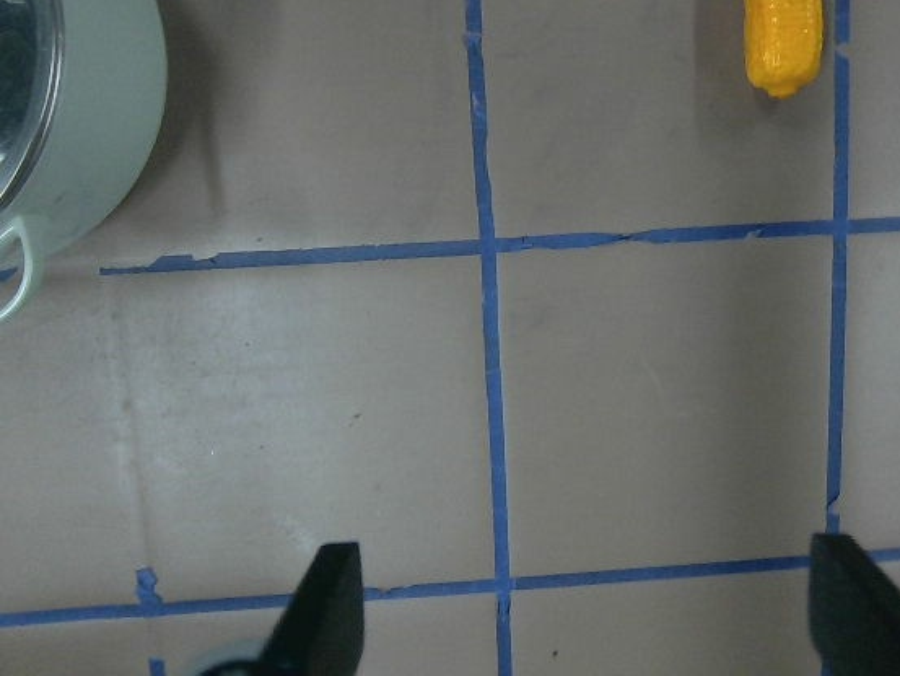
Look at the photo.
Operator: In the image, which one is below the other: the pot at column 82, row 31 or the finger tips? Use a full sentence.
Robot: The finger tips appear below the pot at column 82, row 31 in the image.
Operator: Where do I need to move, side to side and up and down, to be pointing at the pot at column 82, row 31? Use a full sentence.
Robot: In the plane perpendicular to the gripper's axis, the tool must move to align with the pot by 22.0 cm to the left and 15.9 cm up.
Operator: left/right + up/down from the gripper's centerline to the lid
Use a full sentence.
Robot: To aim the arm at the lid, jog it 24.3 cm to the left and 11.2 cm up.
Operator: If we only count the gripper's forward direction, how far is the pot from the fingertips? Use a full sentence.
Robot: The fingertips would draw even with the pot after a forward move of 20.6 cm.
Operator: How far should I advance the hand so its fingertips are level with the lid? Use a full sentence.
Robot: The remaining forward travel before the fingers are even with the lid is 19.8 cm.
